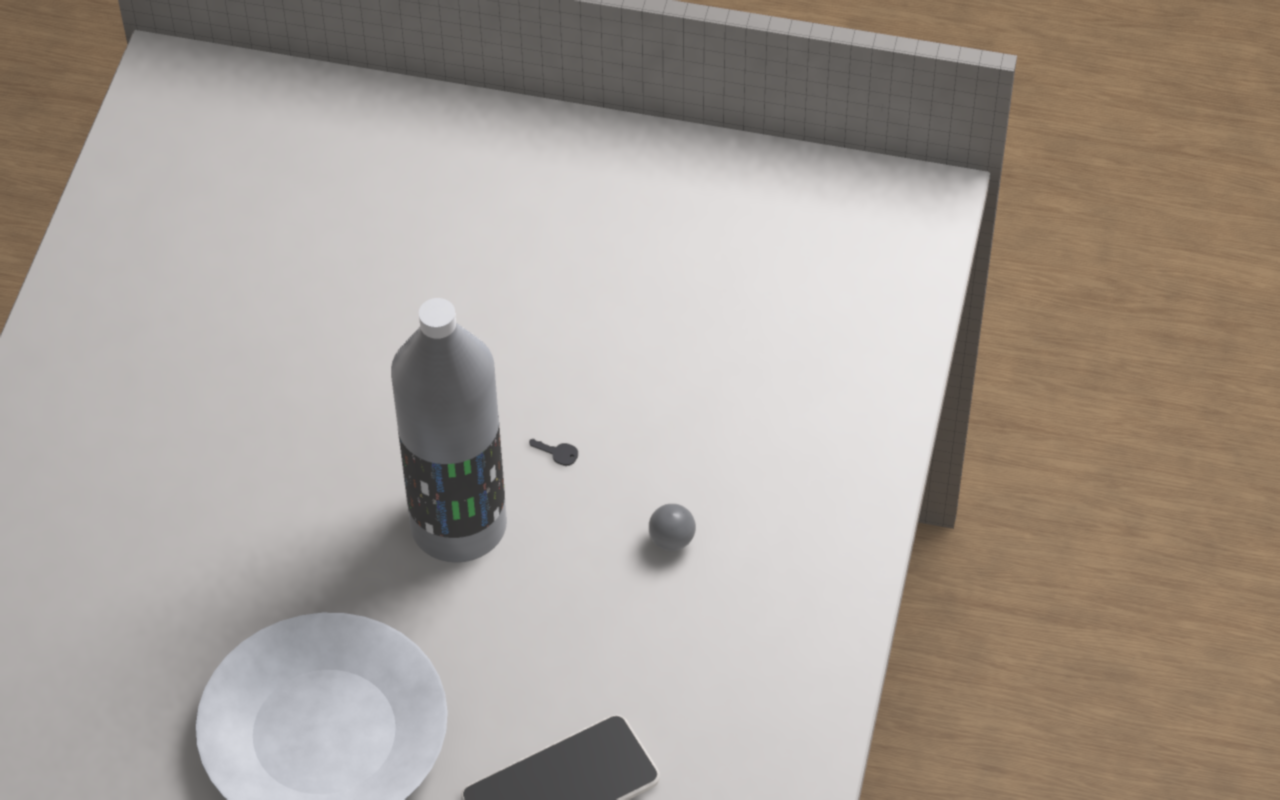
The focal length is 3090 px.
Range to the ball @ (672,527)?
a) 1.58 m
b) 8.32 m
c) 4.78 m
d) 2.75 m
d
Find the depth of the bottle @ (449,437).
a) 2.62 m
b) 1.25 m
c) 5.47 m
a
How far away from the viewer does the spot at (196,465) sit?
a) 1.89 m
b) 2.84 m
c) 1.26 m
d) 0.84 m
b
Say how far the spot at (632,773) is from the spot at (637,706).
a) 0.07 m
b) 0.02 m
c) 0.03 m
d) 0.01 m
a
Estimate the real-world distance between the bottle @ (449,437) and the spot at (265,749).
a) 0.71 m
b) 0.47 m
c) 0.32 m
c
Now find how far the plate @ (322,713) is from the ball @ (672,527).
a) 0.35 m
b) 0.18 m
a
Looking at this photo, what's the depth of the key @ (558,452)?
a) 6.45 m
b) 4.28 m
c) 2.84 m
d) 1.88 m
c
